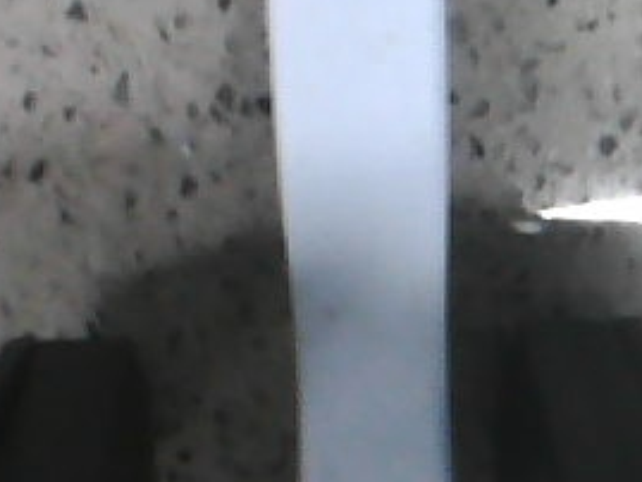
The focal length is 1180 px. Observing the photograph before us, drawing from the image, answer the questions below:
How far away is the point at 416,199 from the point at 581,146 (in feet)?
0.08

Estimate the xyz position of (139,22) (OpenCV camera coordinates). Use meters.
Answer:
(-0.020, -0.024, 0.126)

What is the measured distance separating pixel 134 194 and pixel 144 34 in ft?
0.06

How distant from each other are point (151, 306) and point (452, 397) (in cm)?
3.4

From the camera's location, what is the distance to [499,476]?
0.12m

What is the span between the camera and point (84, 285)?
132mm

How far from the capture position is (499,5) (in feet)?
0.41

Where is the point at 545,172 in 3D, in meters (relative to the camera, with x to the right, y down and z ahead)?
(0.024, -0.007, 0.127)

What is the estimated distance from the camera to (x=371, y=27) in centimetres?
11.0

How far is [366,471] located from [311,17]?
0.04 metres

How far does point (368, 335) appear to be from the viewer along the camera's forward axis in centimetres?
11.6

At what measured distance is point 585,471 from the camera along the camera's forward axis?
0.09 m

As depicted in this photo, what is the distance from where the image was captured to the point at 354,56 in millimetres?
111

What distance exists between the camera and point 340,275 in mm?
115

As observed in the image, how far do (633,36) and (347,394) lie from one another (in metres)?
0.05

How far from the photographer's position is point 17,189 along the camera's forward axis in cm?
13.1

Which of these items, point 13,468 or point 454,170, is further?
point 454,170

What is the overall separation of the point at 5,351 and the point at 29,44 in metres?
0.04

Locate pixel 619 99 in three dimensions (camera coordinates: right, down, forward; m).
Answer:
(0.032, -0.015, 0.125)
